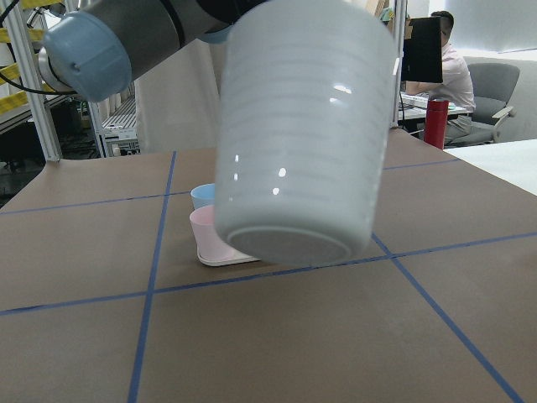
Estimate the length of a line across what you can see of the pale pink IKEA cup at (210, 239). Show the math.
Physical span ≈ 9.7 cm
Opposite edges: (196, 209), (220, 259)
Apparent span = √((220 - 196)² + (259 - 209)²) = 55 px
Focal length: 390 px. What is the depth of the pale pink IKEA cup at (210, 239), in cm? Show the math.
Distance = focal length × physical span / apparent span = 390 × 9.7 / 55 = 68.8 cm
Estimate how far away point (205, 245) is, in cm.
65.1
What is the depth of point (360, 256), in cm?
65.8
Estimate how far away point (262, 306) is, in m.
0.56
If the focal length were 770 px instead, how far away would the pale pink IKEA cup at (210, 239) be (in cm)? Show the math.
Distance = focal length × physical span / apparent span = 770 × 9.7 / 55 = 135.8 cm
